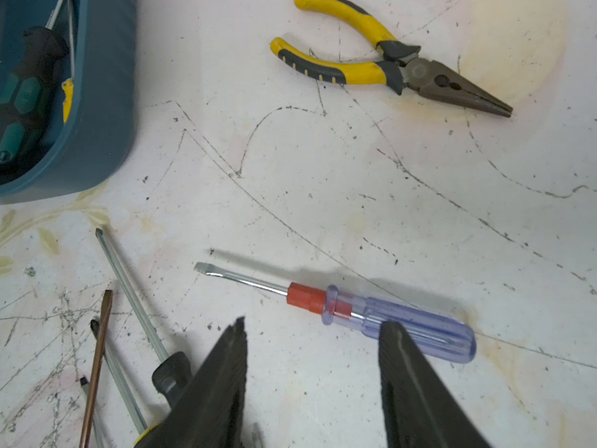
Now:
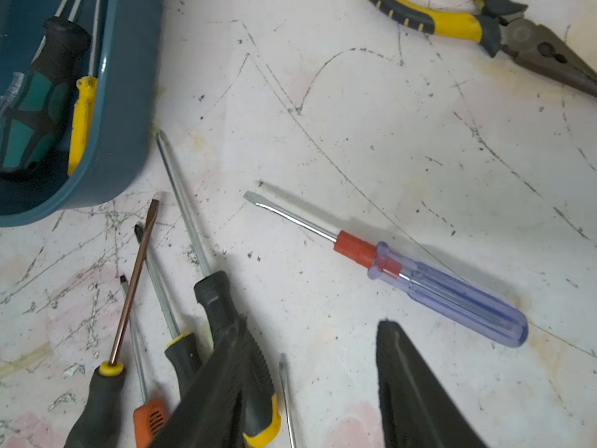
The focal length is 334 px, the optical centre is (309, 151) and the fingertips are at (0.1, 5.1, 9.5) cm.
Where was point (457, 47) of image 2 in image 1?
[370, 91]
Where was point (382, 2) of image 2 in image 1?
[297, 64]
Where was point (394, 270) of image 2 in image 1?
[345, 312]
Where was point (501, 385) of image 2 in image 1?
[467, 404]
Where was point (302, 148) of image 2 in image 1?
[246, 209]
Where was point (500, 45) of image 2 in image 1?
[404, 83]
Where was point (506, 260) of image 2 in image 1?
[448, 277]
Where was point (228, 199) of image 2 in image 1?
[181, 274]
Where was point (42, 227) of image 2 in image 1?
out of view
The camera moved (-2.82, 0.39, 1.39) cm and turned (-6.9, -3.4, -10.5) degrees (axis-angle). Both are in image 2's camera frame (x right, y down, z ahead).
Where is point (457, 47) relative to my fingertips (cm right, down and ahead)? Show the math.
In image 1: (370, 91)
Lens distortion: small
Corrected for the turn = (370, 91) rotated by (6.9, 3.4, 10.5) degrees = (407, 62)
Disparity in x = 407 - 457 = -50 px
Pixels from centre = 407 - 309 = 98 px
Depth = (focal length × move right - pixels from centre × move ahead) / disparity = (334 × (-2.82) - 98 × 1.39) / (-50) = (-941.88 - 136.22) / (-50) = -1078.1 / (-50) = 21.6 cm
Right of the camera ≈ 9.6 cm
Down from the camera ≈ -6.3 cm
From the fingertips = (right, down, depth) - fingertips = (9.6, -6.3, 21.6) - (0.1, 5.1, 9.5) = (9.5, -11.4, 12.1) cm
Is that point where the fingertips would close? no
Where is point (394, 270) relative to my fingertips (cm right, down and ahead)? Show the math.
In image 1: (345, 312)
Lens distortion: small
Corrected for the turn = (345, 312) rotated by (6.9, 3.4, 10.5) degrees = (338, 271)
Disparity in x = 338 - 394 = -56 px
Pixels from centre = 338 - 309 = 29 px
Depth = (focal length × move right - pixels from centre × move ahead) / disparity = (334 × (-2.82) - 29 × 1.39) / (-56) = (-941.88 - 40.31) / (-56) = -982.19 / (-56) = 17.5 cm
Right of the camera ≈ 4.5 cm
Down from the camera ≈ 5.8 cm
From the fingertips = (right, down, depth) - fingertips = (4.5, 5.8, 17.5) - (0.1, 5.1, 9.5) = (4.4, 0.7, 8.0) cm
Is that point where the fingertips would close? no
